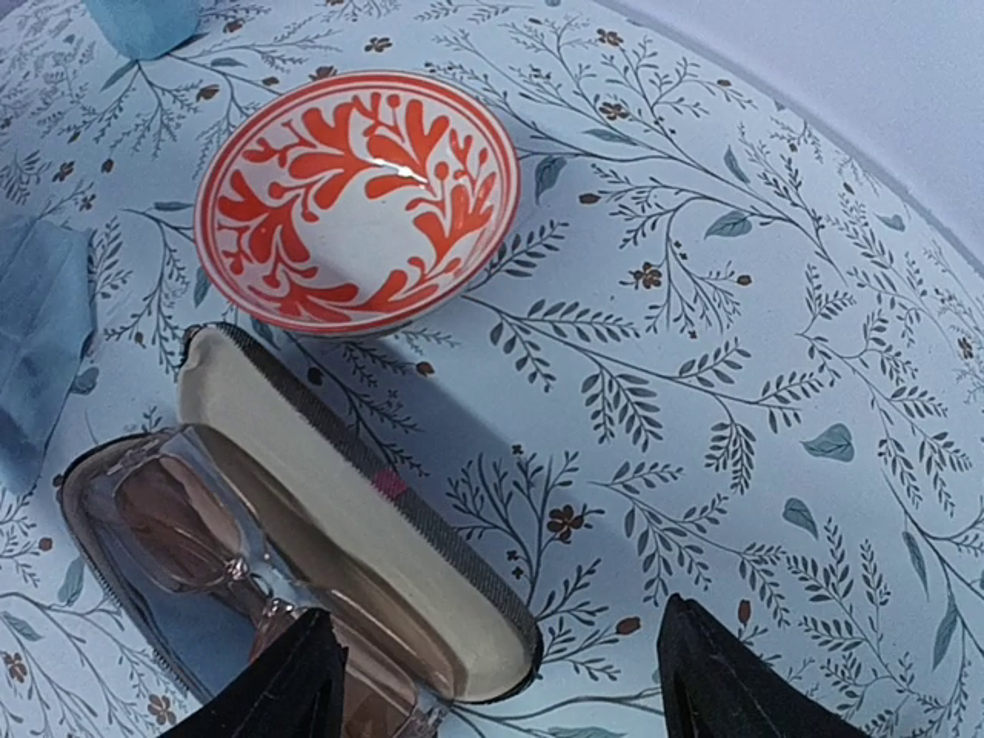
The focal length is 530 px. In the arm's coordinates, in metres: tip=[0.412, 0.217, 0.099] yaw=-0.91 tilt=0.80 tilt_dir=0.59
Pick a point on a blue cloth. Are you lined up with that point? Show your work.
Blue cloth: pixel (46, 314)
Going straight down, the gripper lands at: (489, 612)
Error right in the picture: about -0.223 m
Error up in the picture: about 0.115 m
Picture right, in the arm's axes = (cos(yaw), sin(yaw)) = (cos(-0.91), sin(-0.91)) = (0.614, -0.790)
Picture up, in the arm's axes = (-sin(yaw), cos(yaw)) = (0.790, 0.614)
Move = error right * picture right + error up * picture up = -0.223 * (0.614, -0.790) + 0.115 * (0.790, 0.614) = (-0.046, 0.247) m
Goal = tip + move = (0.412, 0.217) + (-0.046, 0.247) = (0.366, 0.464) m
Length of the move = sqrt((-0.046)^2 + 0.247^2) = 0.251 m
Lined up (within 0.02 m)? 0.251 >= 0.02, so no
